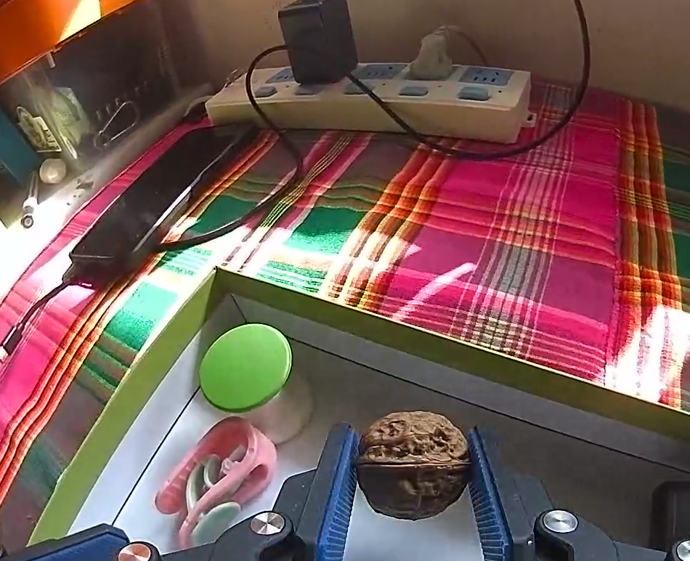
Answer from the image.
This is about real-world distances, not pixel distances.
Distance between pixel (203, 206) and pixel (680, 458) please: approx. 0.283 metres
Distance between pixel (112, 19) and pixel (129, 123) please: approx. 0.122 metres
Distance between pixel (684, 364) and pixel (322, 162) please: approx. 0.236 metres
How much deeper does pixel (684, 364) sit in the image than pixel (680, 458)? approx. 0.033 metres
